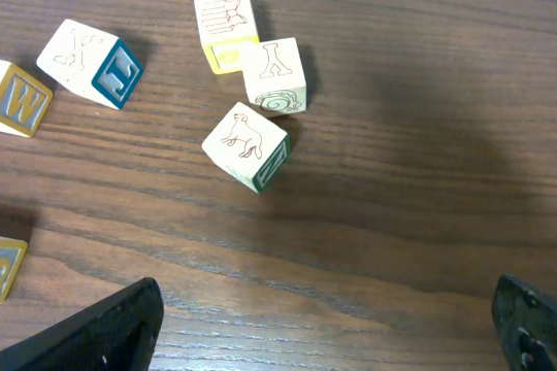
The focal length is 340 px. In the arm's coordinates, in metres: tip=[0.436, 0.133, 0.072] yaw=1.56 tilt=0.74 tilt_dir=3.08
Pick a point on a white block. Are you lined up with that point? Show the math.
White block: pixel (274, 77)
Spot straight below the gripper: (313, 299)
Gap right in the picture ~ -0.022 m
Gap up in the picture ~ 0.106 m
Picture right, in the arm's axes = (cos(yaw), sin(yaw)) = (cos(1.56), sin(1.56)) = (0.011, 1.000)
Picture up, in the arm's axes = (-sin(yaw), cos(yaw)) = (-1.000, 0.011)
Move = gap right * picture right + gap up * picture up = -0.022 * (0.011, 1.000) + 0.106 * (-1.000, 0.011) = (-0.106, -0.021) m
Target = tip + move = (0.436, 0.133) + (-0.106, -0.021) = (0.330, 0.112) m
Length of the move = sqrt((-0.106)**2 + (-0.021)**2) = 0.108 m
Lined up (within 0.02 m)? 0.108 >= 0.02, so no
